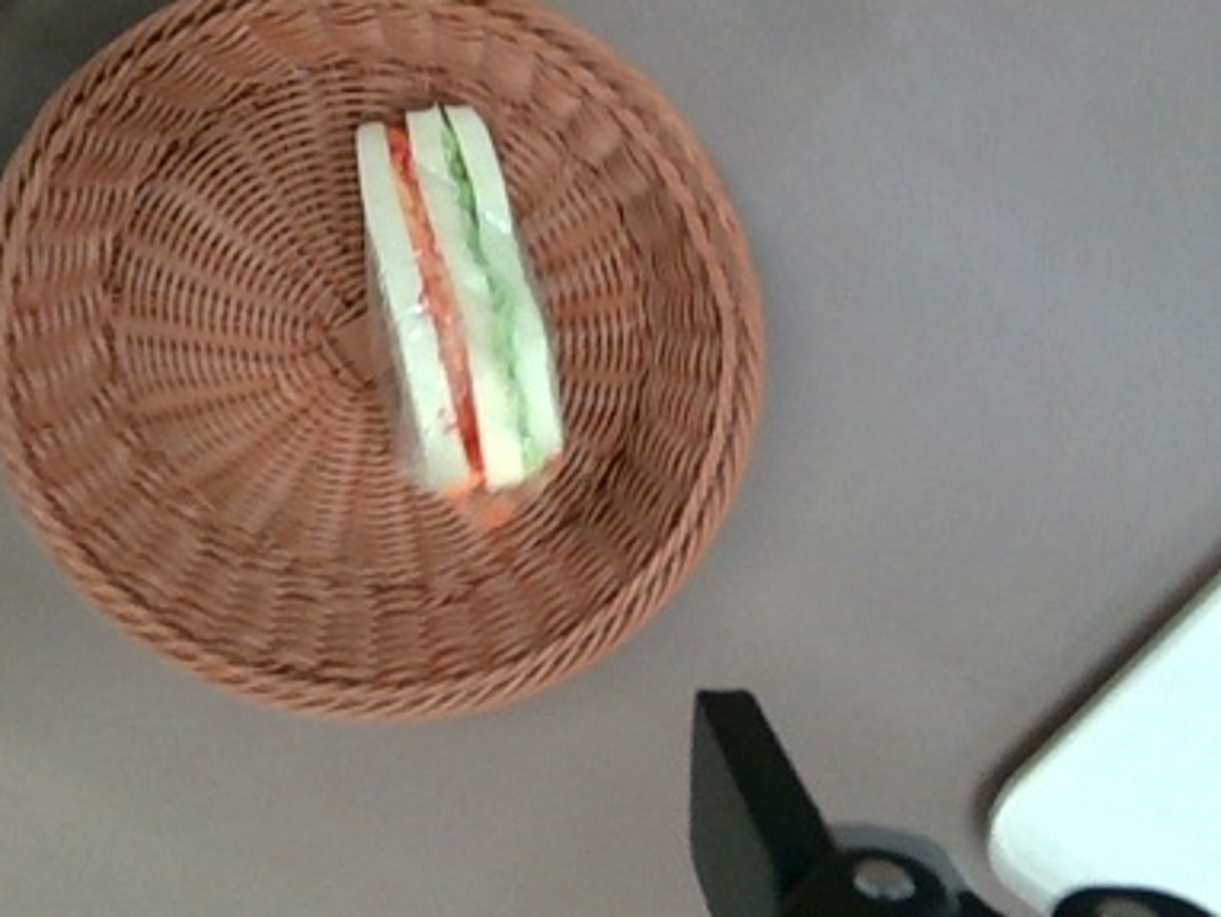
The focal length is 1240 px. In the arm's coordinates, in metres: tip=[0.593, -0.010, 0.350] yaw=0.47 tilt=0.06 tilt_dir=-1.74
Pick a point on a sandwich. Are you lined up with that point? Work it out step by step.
Sandwich: at (458, 301)
Where the gripper would land: (485, 296)
Gap right in the image ≈ -0.009 m
Gap up in the image ≈ -0.001 m
Image right, in the arm's axes = (cos(yaw), sin(yaw)) = (cos(0.47), sin(0.47)) = (0.892, 0.453)
Image up, in the arm's axes = (-sin(yaw), cos(yaw)) = (-0.453, 0.892)
Move = gap right * image right + gap up * image up = -0.009 * (0.892, 0.453) + (-0.001) * (-0.453, 0.892) = (-0.008, -0.005) m
New position = tip + move = (0.593, -0.010) + (-0.008, -0.005) = (0.585, -0.015) m
Length of the move = sqrt((-0.008)^2 + (-0.005)^2) = 0.009 m
Lined up (within 0.02 m)? 0.009 < 0.02, so yes
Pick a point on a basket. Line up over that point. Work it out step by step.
Basket: at (142, 442)
Where the gripper would land: (485, 296)
Gap right in the image ≈ -0.148 m
Gap up in the image ≈ -0.079 m
Image right, in the arm's axes = (cos(yaw), sin(yaw)) = (cos(0.47), sin(0.47)) = (0.892, 0.453)
Image up, in the arm's axes = (-sin(yaw), cos(yaw)) = (-0.453, 0.892)
Move = gap right * image right + gap up * image up = -0.148 * (0.892, 0.453) + (-0.079) * (-0.453, 0.892) = (-0.096, -0.138) m
New position = tip + move = (0.593, -0.010) + (-0.096, -0.138) = (0.497, -0.148) m
Length of the move = sqrt((-0.096)^2 + (-0.138)^2) = 0.168 m
Lined up to begin with (within 0.02 m)? 0.168 >= 0.02, so no
